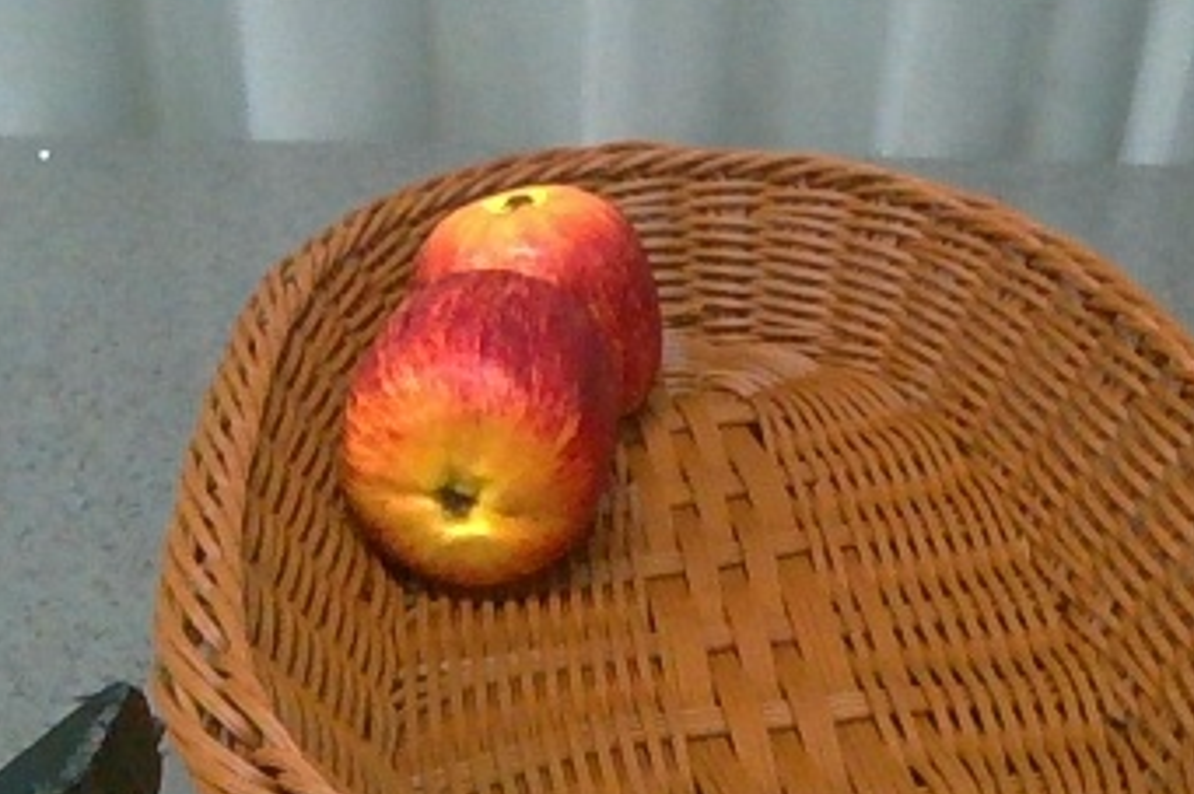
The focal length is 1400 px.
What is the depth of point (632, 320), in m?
0.376
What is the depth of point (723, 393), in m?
0.429
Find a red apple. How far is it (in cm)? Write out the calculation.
Location: (481, 393)
Endpoints: (456, 581), (503, 269)
Size in the image = √((503 - 456)² + (581 - 269)²) = 316 px
True size ≈ 7.5 cm
Distance from the camera = focal length × true size / size in the image = 1400 × 7.5 / 316 = 33.2 cm
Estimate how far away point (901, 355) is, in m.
0.431
